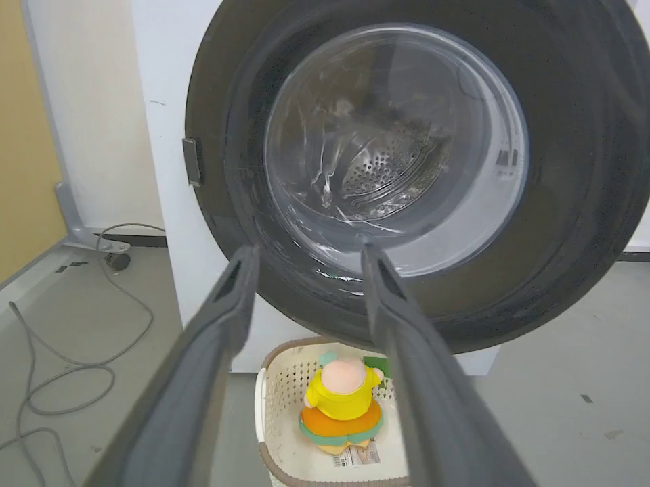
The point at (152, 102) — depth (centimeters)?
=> 41.2 cm
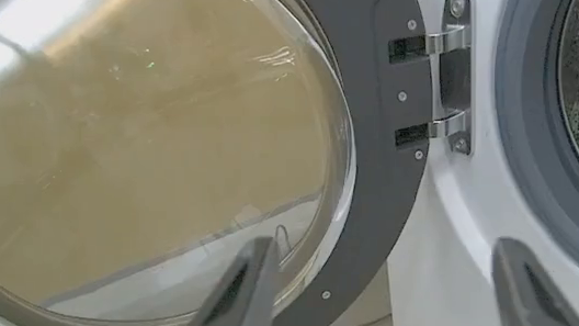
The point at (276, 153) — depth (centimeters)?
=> 39.3 cm
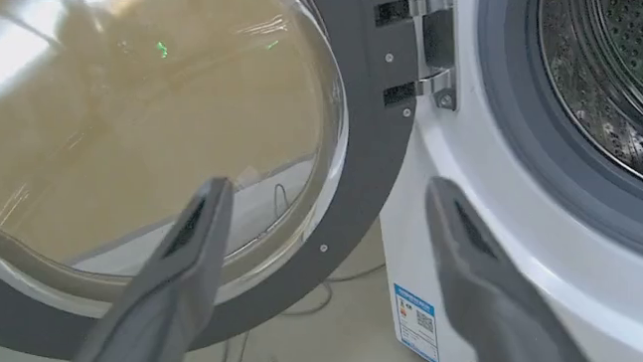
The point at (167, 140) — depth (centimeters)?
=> 35.8 cm
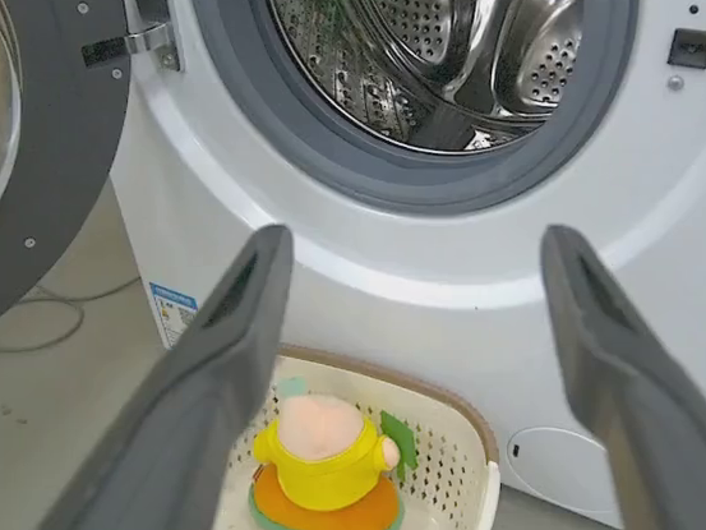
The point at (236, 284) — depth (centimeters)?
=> 9.9 cm
